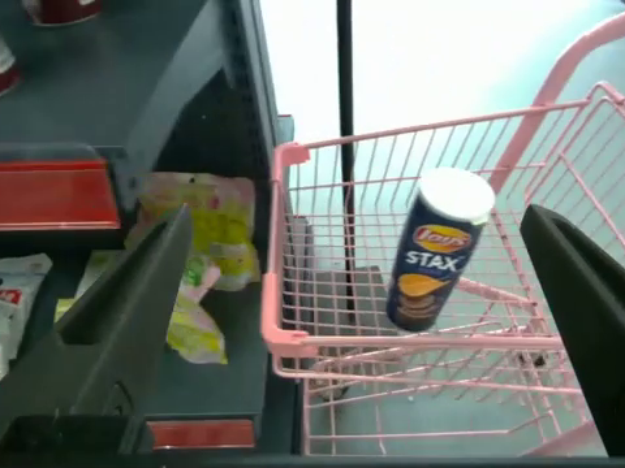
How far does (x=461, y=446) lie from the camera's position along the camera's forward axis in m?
0.880

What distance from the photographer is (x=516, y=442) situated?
0.873 m

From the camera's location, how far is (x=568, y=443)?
45.9 centimetres

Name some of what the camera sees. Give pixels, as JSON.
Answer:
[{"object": "white lid", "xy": [457, 194]}]

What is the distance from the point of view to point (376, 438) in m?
0.863

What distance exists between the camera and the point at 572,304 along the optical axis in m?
0.099

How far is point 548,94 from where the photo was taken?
0.565 metres

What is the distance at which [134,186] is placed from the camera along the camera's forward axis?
236 mm

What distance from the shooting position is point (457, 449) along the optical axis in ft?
2.888
